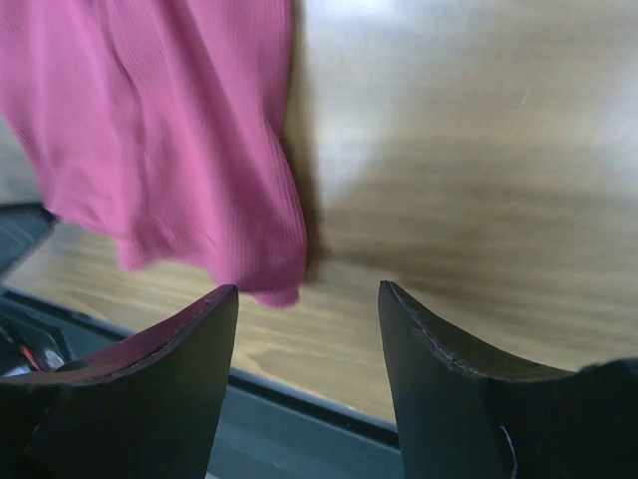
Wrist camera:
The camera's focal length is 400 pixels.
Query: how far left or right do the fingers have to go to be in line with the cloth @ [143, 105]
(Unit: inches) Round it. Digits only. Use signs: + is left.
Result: +3
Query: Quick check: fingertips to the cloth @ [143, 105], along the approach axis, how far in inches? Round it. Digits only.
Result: 3
